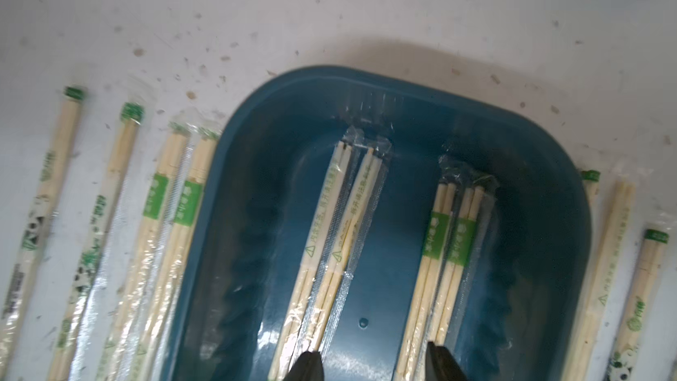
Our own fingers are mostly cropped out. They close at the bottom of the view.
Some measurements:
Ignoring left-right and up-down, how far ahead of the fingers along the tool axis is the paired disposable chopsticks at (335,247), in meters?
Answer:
0.090m.
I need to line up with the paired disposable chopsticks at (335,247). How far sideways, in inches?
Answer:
0.9in to the left.
